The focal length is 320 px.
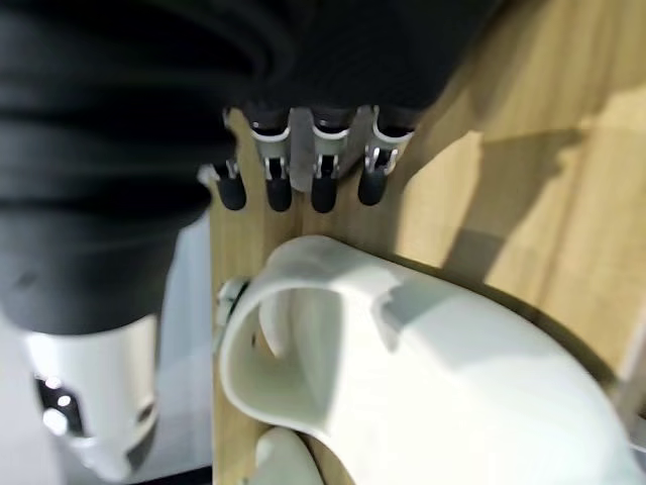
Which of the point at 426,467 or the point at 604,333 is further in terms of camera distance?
the point at 426,467

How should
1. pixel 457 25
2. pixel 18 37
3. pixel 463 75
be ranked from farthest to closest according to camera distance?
pixel 463 75, pixel 457 25, pixel 18 37

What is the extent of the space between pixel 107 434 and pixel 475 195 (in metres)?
0.134

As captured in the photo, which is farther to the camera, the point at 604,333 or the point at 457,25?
the point at 604,333

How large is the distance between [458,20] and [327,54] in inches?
1.00

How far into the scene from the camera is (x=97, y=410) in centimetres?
7.0

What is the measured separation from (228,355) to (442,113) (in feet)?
0.469

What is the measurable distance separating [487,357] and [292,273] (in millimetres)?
74

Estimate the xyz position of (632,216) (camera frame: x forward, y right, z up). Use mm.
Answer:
(82, 85, 11)

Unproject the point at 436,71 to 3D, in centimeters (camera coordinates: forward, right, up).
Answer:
(6.9, 2.8, 4.0)

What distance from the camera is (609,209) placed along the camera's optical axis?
86mm

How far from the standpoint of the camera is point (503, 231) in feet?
0.367

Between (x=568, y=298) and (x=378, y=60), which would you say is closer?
(x=378, y=60)

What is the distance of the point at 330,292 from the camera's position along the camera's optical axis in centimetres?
16.9

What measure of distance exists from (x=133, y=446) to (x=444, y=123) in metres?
0.148

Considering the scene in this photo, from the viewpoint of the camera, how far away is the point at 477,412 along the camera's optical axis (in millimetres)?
85

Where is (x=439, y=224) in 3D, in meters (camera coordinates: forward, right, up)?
(0.133, 0.055, 0.014)

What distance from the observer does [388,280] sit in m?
0.116

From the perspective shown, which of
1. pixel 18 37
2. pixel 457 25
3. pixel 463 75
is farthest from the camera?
pixel 463 75

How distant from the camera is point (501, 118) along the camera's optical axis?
108 millimetres

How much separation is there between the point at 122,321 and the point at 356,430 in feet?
0.473

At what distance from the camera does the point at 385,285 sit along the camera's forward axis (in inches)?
4.49

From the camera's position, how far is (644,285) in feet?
0.267
